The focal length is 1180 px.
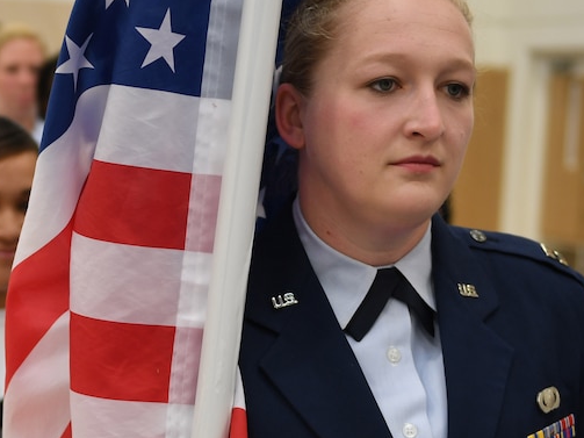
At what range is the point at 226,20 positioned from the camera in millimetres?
1576

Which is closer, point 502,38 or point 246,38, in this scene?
point 246,38

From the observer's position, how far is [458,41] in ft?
5.10

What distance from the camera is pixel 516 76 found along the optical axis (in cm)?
1658

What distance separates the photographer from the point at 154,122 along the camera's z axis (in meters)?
1.56

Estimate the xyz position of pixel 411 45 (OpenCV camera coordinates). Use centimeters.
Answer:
(15, -22, 152)

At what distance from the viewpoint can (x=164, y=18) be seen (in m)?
1.56

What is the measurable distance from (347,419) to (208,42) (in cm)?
53

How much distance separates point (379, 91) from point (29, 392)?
2.08 feet

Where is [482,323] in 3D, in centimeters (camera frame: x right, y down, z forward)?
(26, 15, 166)

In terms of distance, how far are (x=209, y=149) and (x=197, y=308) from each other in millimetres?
211

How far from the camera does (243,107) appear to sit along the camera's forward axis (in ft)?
4.86

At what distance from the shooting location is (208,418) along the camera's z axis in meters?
1.46

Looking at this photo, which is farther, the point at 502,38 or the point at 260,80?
the point at 502,38

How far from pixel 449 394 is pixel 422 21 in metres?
0.49

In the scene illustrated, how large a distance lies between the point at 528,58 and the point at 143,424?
607 inches

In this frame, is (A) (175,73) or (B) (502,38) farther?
(B) (502,38)

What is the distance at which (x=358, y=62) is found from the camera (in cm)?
152

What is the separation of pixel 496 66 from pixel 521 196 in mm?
1834

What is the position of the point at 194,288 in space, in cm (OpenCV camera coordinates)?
(-13, 9, 156)

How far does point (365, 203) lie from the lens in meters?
1.53
